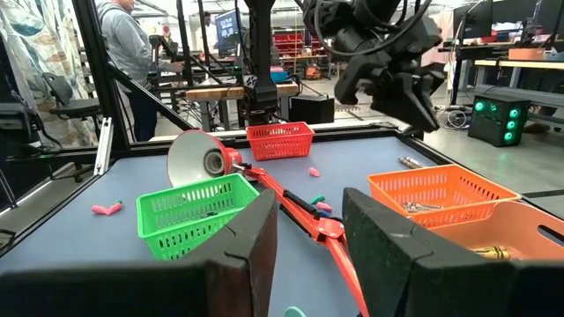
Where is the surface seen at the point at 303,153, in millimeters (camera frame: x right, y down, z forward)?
(53, -15, 669)

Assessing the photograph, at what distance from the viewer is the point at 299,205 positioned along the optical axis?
39.5 centimetres

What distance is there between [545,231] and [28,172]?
3.422m

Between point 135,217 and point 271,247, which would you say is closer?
point 271,247

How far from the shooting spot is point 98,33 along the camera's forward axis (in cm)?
65.7

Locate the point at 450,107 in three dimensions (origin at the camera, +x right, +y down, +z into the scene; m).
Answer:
(2.201, -0.679, 3.692)

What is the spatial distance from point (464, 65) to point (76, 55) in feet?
16.189

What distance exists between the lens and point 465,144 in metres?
3.286

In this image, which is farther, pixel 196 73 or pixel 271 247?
pixel 196 73

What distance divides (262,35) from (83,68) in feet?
12.245

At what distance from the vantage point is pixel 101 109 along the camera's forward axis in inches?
27.49

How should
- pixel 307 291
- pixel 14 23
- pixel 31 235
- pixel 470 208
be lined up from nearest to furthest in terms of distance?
pixel 307 291
pixel 470 208
pixel 31 235
pixel 14 23

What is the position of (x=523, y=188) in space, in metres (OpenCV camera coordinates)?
(1.950, 0.231, 2.288)

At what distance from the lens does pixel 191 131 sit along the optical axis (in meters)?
0.512

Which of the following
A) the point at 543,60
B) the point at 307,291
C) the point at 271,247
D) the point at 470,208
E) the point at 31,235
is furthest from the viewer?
the point at 543,60

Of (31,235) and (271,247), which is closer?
(271,247)

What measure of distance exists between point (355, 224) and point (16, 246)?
0.513 m

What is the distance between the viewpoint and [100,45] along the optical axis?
661 mm

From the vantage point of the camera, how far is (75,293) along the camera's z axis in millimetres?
36

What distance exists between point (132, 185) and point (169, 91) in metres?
1.712

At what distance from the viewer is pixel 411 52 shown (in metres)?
0.363

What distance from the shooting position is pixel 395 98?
36.0cm

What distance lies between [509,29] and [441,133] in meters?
1.412
